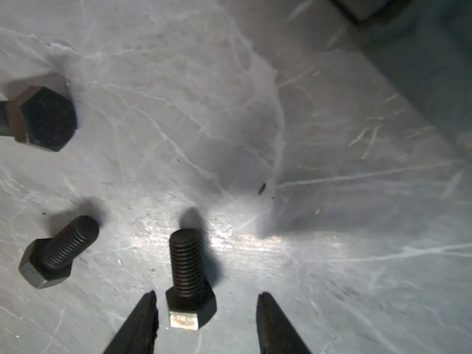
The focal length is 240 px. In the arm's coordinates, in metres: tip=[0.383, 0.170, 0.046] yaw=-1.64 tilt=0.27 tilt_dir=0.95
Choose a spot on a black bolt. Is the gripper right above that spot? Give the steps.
Black bolt: at (190, 276)
Going straight down, the gripper lands at: (217, 254)
Gap right in the picture ~ -0.011 m
Gap up in the picture ~ -0.003 m
Picture right, in the arm's axes = (cos(yaw), sin(yaw)) = (cos(-1.64), sin(-1.64)) = (-0.069, -0.998)
Picture up, in the arm's axes = (-sin(yaw), cos(yaw)) = (0.998, -0.069)
Move = gap right * picture right + gap up * picture up = -0.011 * (-0.069, -0.998) + (-0.003) * (0.998, -0.069) = (-0.002, 0.011) m
Target = tip + move = (0.383, 0.170) + (-0.002, 0.011) = (0.381, 0.181) m
Distance to move = sqrt((-0.002)**2 + 0.011**2) = 0.011 m
Lined up (within 0.02 m)? 0.011 < 0.02, so yes
